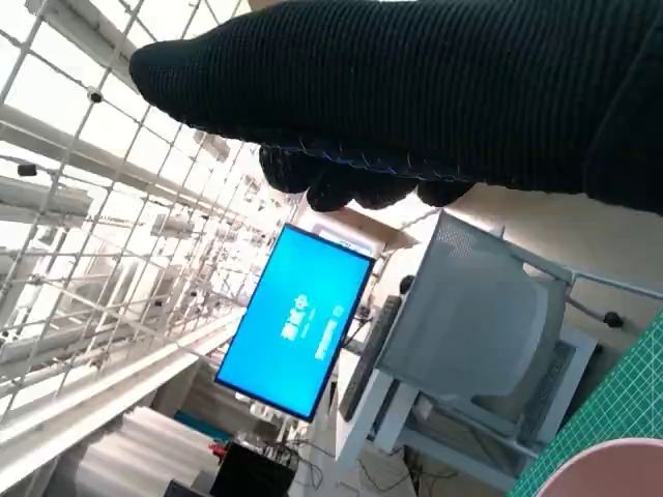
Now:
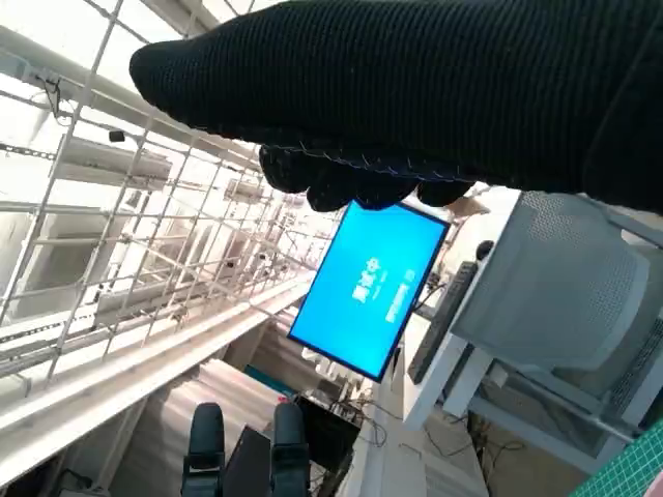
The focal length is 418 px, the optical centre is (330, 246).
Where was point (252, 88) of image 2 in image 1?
on the gripper
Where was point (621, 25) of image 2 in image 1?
on the gripper
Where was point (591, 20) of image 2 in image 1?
on the gripper
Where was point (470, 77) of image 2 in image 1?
on the gripper
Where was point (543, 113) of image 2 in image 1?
on the gripper
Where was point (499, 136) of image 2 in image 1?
on the gripper
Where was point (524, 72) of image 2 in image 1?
on the gripper
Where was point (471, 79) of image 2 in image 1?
on the gripper
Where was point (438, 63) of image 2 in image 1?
on the gripper
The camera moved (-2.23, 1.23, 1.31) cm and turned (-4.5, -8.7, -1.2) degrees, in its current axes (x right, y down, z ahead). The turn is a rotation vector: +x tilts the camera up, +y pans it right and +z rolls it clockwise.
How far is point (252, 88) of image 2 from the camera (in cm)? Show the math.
In image 1: it moves with the camera, so can't triangulate
Estimated depth ~ 6.9 cm
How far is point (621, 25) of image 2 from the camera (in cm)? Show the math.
In image 1: it moves with the camera, so can't triangulate
Estimated depth ~ 4.7 cm
